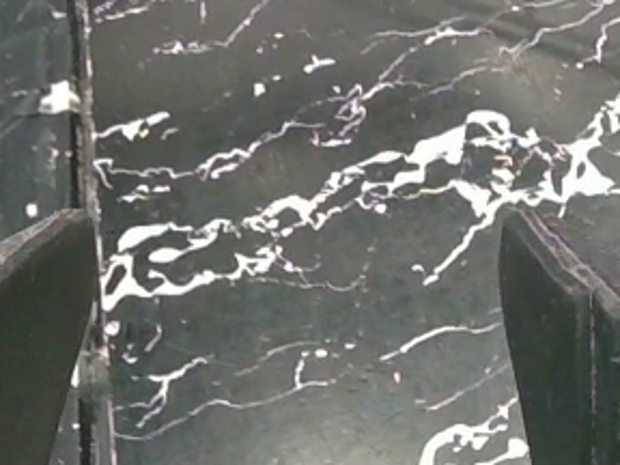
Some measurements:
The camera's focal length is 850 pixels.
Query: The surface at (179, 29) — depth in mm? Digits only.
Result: 478
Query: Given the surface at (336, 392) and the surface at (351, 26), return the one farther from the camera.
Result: surface at (351, 26)
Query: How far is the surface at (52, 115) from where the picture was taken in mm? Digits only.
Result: 483
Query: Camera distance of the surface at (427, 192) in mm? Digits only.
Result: 402
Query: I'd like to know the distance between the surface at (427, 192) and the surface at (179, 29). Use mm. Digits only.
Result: 179
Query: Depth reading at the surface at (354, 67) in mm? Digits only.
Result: 437
